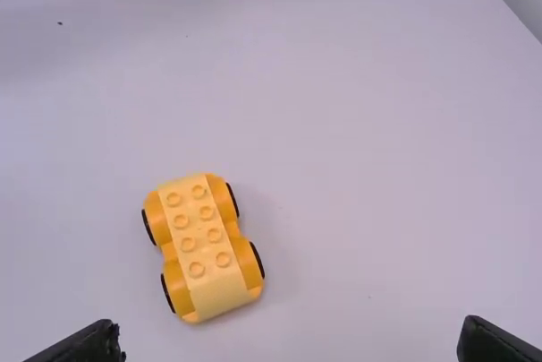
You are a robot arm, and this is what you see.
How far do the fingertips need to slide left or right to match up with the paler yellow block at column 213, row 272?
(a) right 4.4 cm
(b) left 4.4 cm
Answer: b
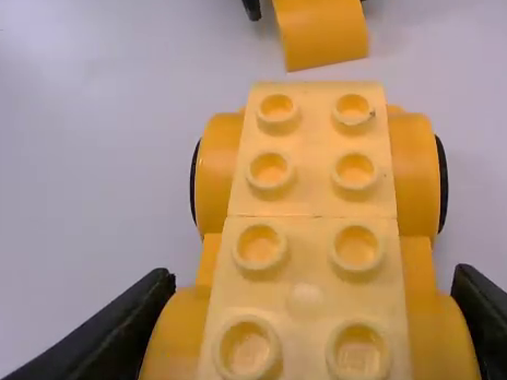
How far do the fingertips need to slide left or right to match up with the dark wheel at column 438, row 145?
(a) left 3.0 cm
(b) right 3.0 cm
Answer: b
